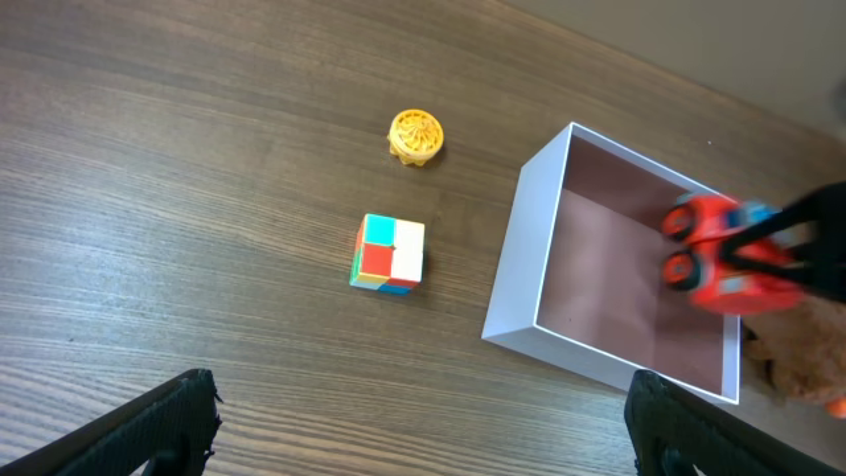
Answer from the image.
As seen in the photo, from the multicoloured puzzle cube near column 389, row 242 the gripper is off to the right.
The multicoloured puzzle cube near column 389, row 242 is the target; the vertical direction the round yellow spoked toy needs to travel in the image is down.
